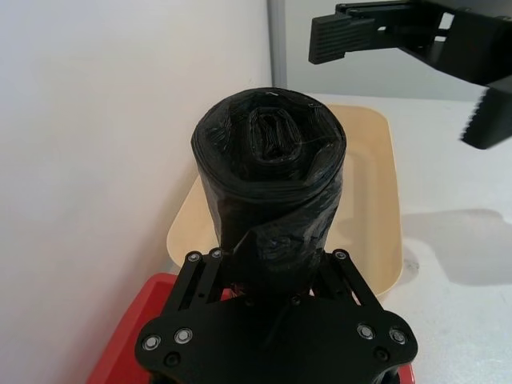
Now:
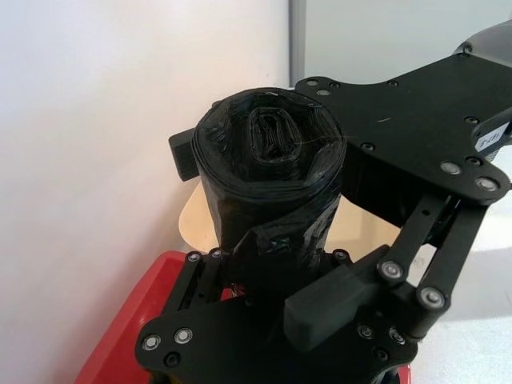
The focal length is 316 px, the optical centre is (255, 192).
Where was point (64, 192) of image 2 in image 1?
[41, 222]
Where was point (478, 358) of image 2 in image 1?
[479, 364]
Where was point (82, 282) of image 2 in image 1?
[66, 314]
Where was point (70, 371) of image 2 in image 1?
out of view
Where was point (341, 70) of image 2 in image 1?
[324, 71]
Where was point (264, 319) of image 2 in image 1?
on the gripper
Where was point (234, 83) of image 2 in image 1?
[218, 91]
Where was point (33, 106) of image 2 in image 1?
[0, 133]
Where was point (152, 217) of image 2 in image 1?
[139, 237]
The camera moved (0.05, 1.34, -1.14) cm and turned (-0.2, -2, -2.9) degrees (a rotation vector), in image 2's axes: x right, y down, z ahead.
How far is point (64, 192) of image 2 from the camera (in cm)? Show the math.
In image 1: (41, 222)
Lens distortion: small
Without the rotation = (41, 222) rotated by (0.2, 2, 2.9) degrees = (56, 210)
Parallax in y = 210 - 192 = 18 px
Pixels from centre = 210 - 192 = 18 px
Depth = (focal length * move down - pixels from centre * move ahead) / parallax = (316 * 1.34 - 18 * (-1.14)) / 18 = (423.44 - (-20.52)) / 18 = 443.96 / 18 = 24.7 cm
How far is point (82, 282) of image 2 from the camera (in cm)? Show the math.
In image 1: (66, 314)
Lens distortion: small
Without the rotation = (66, 314) rotated by (0.2, 2, 2.9) degrees = (75, 301)
Parallax in y = 301 - 282 = 19 px
Pixels from centre = 301 - 192 = 109 px
Depth = (focal length * move down - pixels from centre * move ahead) / parallax = (316 * 1.34 - 109 * (-1.14)) / 19 = (423.44 - (-124.26)) / 19 = 547.7 / 19 = 28.8 cm
